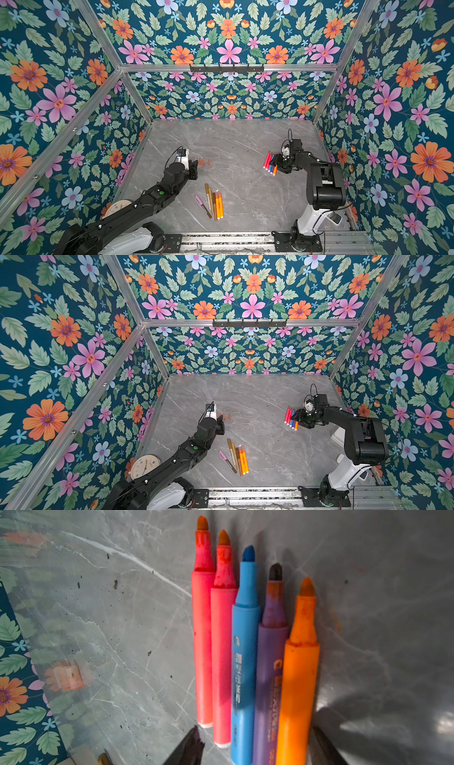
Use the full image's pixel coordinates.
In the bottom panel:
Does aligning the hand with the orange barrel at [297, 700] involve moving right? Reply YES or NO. YES
